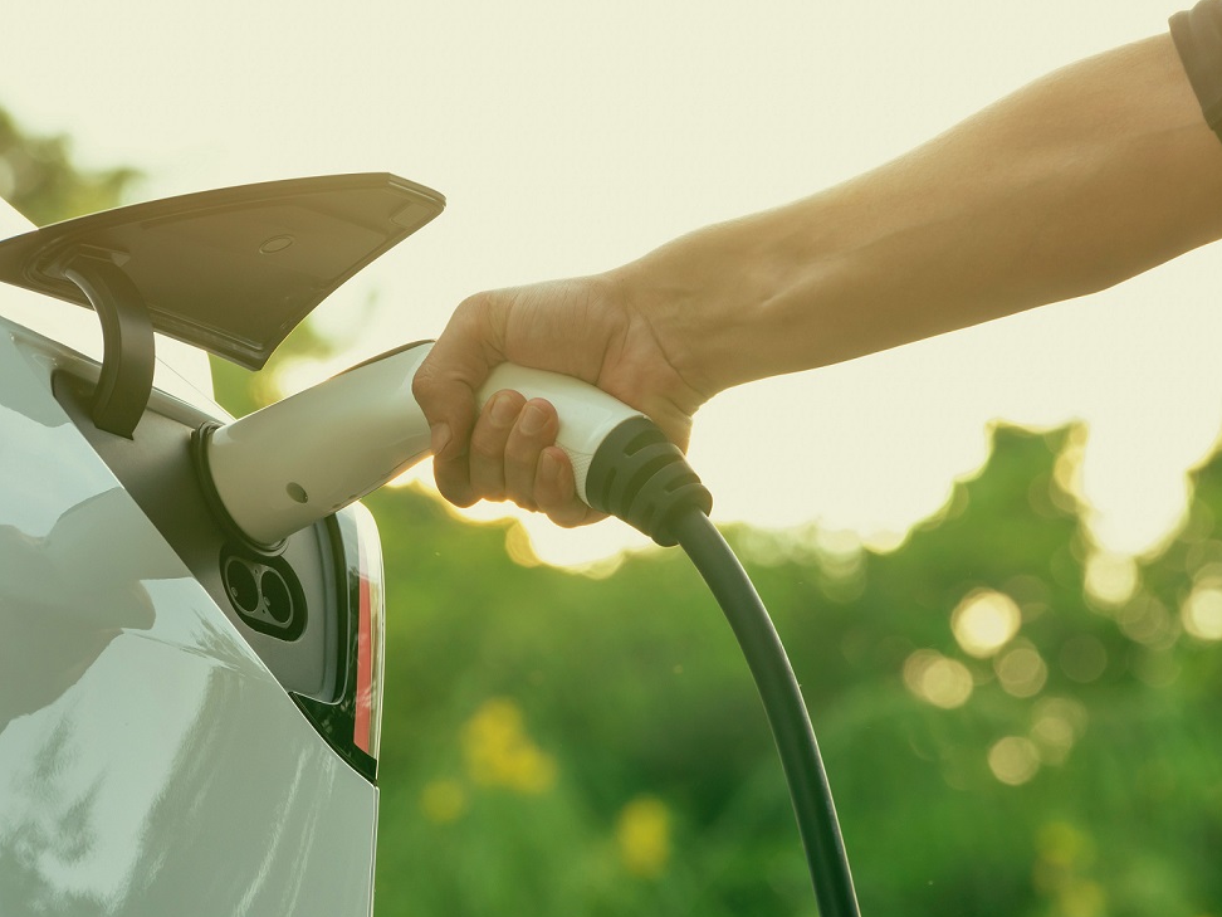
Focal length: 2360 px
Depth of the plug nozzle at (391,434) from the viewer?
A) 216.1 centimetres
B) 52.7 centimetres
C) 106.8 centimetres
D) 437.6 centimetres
C) 106.8 centimetres
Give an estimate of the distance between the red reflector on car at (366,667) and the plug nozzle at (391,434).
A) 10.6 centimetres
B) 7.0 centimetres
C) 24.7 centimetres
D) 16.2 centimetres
A) 10.6 centimetres
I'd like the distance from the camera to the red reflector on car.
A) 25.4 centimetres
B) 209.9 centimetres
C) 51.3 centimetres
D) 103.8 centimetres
D) 103.8 centimetres
